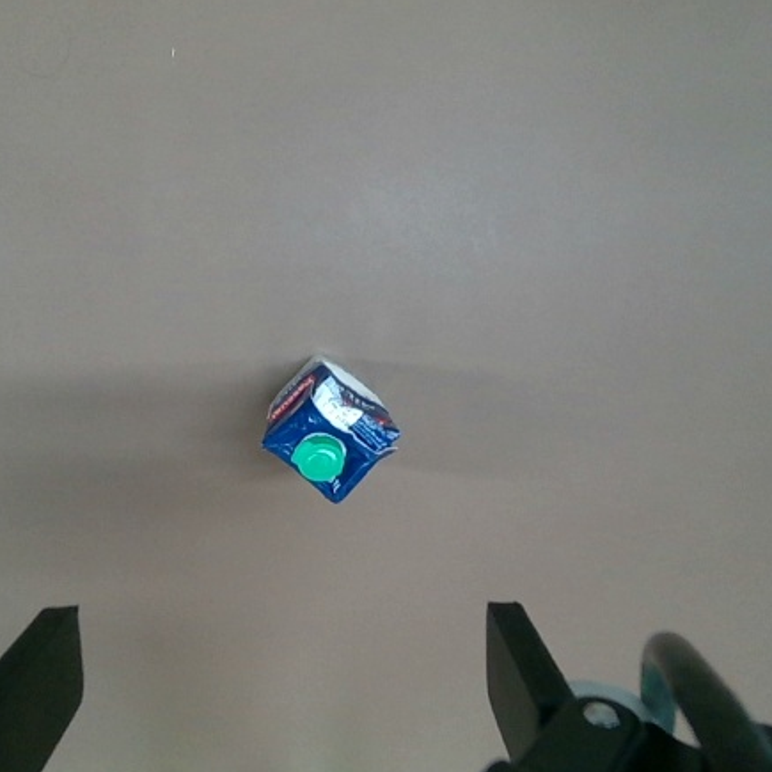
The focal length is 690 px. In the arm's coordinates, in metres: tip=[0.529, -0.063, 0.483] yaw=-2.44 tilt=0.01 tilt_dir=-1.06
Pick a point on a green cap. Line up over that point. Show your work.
Green cap: pixel (318, 455)
Where the gripper would land: (307, 414)
Offset right in the image: about 0.007 m
Offset up in the image: about -0.026 m
Image right, in the arm's axes = (cos(yaw), sin(yaw)) = (cos(-2.44), sin(-2.44)) = (-0.764, -0.645)
Image up, in the arm's axes = (-sin(yaw), cos(yaw)) = (0.645, -0.764)
Move = offset right * image right + offset up * image up = 0.007 * (-0.764, -0.645) + (-0.026) * (0.645, -0.764) = (-0.022, 0.015) m
Goal = tip + move = (0.529, -0.063) + (-0.022, 0.015) = (0.507, -0.048) m
Length of the move = sqrt((-0.022)^2 + 0.015^2) = 0.027 m
Already lined up (within 0.02 m)? 0.027 >= 0.02, so no
